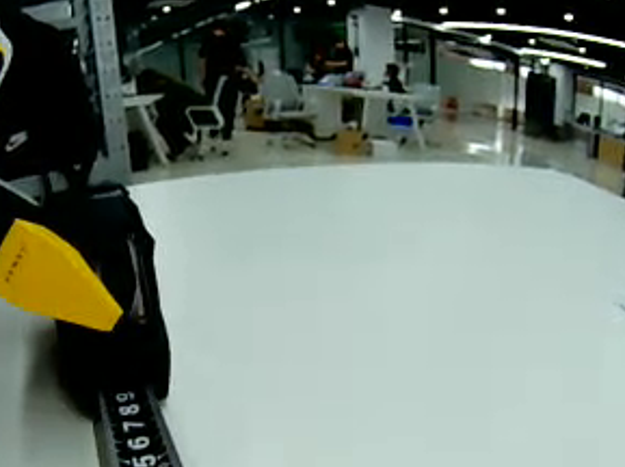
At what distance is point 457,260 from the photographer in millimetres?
374

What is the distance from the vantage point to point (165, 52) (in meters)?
5.138

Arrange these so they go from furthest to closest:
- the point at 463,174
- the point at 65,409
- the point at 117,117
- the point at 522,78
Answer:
1. the point at 522,78
2. the point at 117,117
3. the point at 463,174
4. the point at 65,409

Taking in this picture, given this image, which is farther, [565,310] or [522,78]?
[522,78]

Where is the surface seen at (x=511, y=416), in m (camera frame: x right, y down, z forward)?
(0.102, 0.080, 0.197)

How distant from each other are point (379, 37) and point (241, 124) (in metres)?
2.209

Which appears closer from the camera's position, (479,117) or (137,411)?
(137,411)

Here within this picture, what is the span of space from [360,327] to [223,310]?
8.5cm

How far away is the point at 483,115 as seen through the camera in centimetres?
552.1

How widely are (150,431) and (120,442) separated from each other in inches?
0.50

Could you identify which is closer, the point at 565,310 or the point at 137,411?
the point at 137,411

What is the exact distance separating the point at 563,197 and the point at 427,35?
18.698ft

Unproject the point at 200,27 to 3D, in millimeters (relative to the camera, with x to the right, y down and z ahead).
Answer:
(-1243, -2690, 5344)

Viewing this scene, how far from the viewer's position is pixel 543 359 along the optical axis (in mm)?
243

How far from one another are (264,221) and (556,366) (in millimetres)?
298

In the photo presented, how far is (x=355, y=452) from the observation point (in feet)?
0.565

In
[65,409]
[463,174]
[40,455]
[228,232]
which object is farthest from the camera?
[463,174]

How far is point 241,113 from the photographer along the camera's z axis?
16.784ft

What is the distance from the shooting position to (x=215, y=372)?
8.54 inches

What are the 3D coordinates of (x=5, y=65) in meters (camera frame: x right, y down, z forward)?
(-0.132, -0.086, 0.167)

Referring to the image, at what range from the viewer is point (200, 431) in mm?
177

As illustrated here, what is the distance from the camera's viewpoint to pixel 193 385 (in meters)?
0.207

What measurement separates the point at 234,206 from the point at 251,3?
5815 mm
